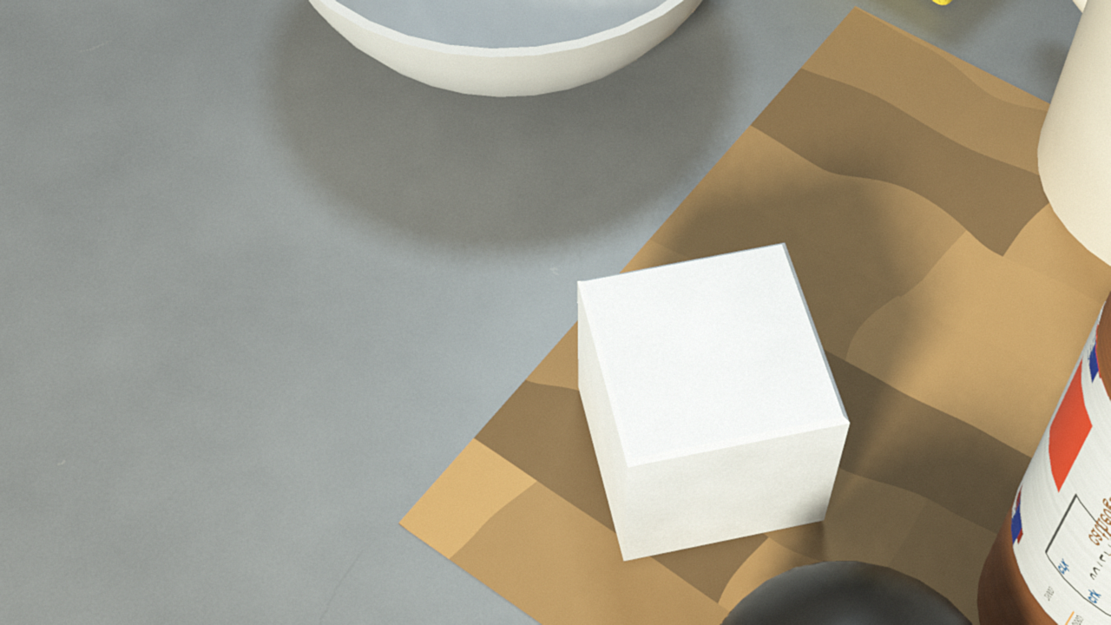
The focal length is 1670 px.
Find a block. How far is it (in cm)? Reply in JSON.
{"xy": [707, 400], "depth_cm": 38.2}
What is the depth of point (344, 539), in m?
0.422
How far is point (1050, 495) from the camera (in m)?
0.345
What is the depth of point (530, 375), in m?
0.447
